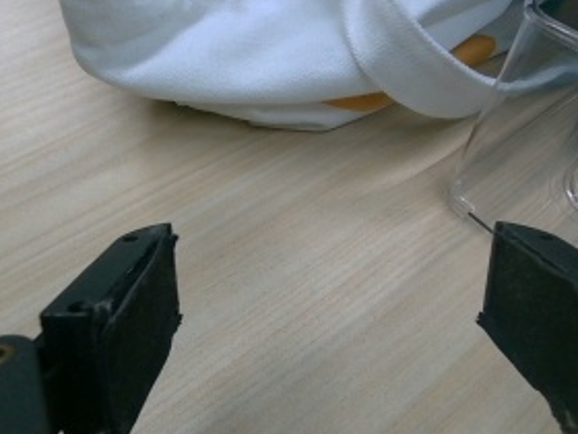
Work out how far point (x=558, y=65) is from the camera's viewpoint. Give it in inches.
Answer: 4.4 in
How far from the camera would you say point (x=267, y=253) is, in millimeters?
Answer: 161 mm
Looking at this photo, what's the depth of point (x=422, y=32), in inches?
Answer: 5.8 in
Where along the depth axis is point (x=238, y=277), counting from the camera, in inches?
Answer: 6.1 in
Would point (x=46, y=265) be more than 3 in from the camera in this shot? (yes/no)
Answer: Yes
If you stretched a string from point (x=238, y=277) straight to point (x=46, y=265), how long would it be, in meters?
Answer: 0.067 m
